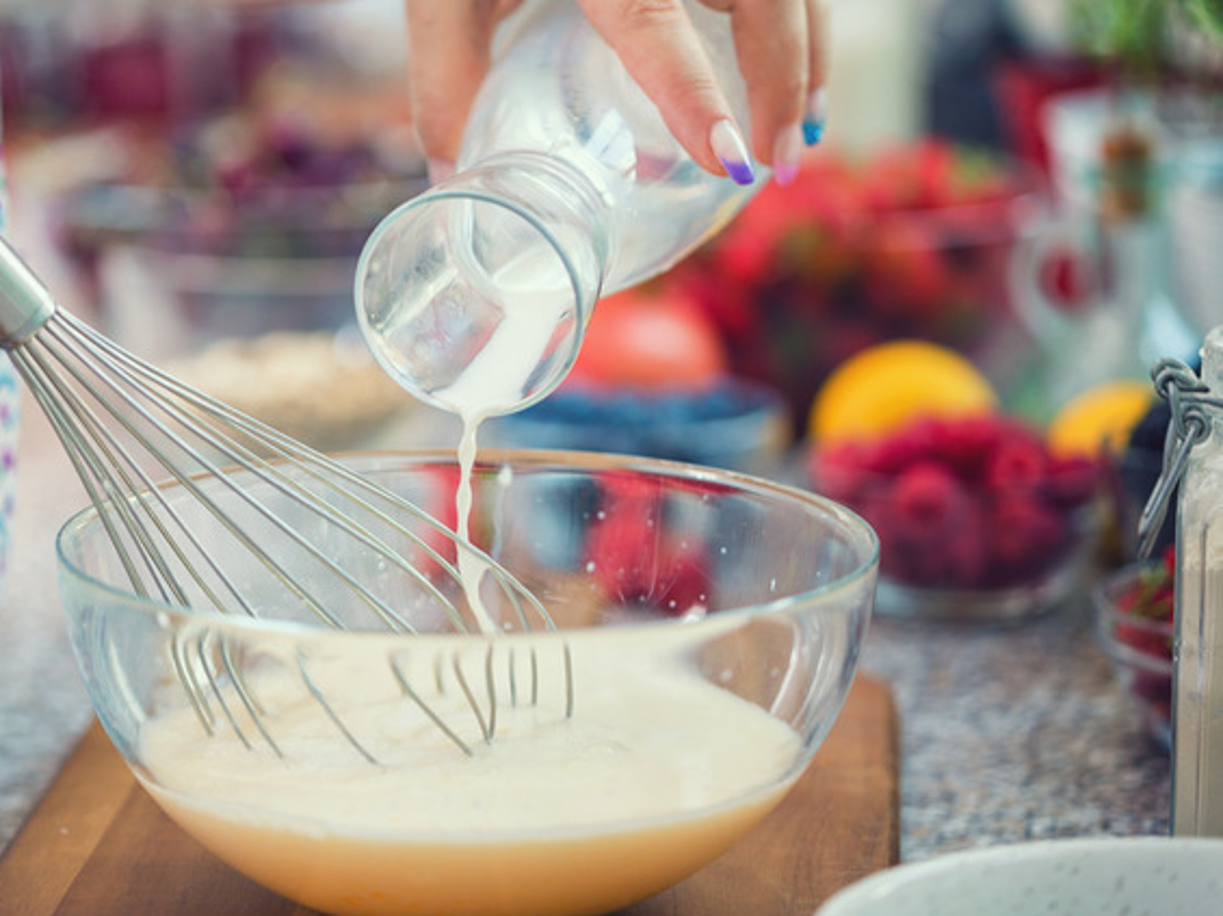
Between the glass bowl at (566,707) and the lemon at (897,390), the more distant from the lens is the lemon.
As the crow flies, the lemon at (897,390) to the glass bowl at (566,707) is 0.460 meters.
